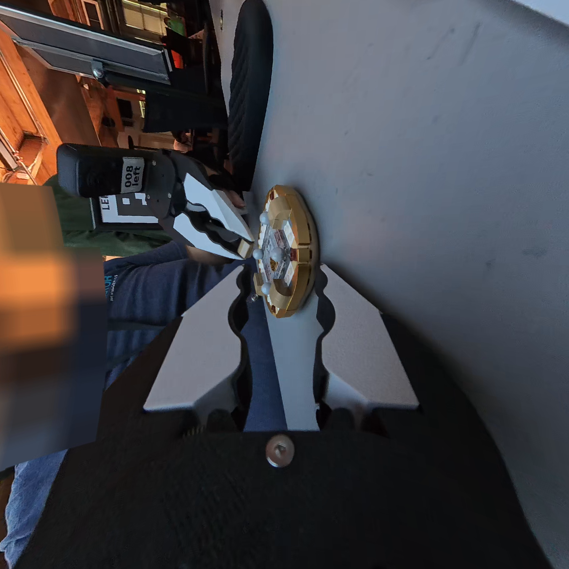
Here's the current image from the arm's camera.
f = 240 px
Looking through the camera, the spot at (379, 129) is about 10.3 centimetres away.
The distance between the lens and the spot at (287, 412) is 23.8 centimetres.
Measured point to point, the spot at (407, 315) and the spot at (480, 114) are 6.6 centimetres apart.
The depth gap between the spot at (407, 315) and the farther spot at (186, 30) is 407.3 centimetres.
In this image, the depth of the spot at (480, 114) is roughly 6.7 centimetres.
distance from the spot at (186, 30) to the spot at (412, 274) is roughly 627.4 centimetres
Seen from the camera, the spot at (412, 274) lies at a depth of 9.1 centimetres.
Seen from the camera, the spot at (162, 91) lies at a depth of 61.5 centimetres.
